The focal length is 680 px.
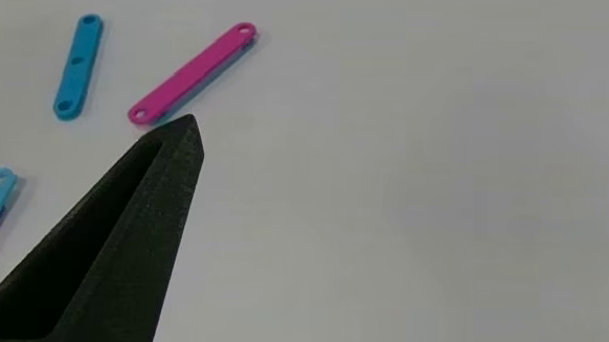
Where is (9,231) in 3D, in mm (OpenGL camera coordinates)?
(-183, -38, -465)

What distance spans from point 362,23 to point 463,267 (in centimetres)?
25.1

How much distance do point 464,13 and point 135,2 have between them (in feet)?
0.933

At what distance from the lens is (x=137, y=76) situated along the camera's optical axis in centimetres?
55.2

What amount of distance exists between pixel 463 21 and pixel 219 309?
0.318 meters

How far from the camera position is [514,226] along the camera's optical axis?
0.425 m

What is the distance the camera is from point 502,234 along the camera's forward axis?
42.2cm

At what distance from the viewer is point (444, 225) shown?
17.00 inches

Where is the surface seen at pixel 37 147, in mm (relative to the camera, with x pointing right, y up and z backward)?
(-184, 16, -512)

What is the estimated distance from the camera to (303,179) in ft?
1.539

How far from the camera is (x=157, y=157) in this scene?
117 mm

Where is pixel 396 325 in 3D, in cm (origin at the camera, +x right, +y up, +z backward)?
(5.3, -8.9, -38.9)

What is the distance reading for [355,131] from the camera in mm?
494

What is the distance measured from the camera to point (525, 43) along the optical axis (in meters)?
0.542

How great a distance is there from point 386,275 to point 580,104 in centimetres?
21.1

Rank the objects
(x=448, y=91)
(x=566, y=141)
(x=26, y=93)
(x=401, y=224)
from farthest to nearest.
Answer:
(x=26, y=93), (x=448, y=91), (x=566, y=141), (x=401, y=224)

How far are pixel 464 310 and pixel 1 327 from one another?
13.18 inches

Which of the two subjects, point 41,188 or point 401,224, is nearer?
point 401,224

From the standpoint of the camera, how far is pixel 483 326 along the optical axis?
38.2cm

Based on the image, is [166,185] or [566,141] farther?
[566,141]

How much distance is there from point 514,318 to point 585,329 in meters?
0.041

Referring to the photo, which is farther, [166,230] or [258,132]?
[258,132]

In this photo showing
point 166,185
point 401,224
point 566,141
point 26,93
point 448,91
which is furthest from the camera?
point 26,93
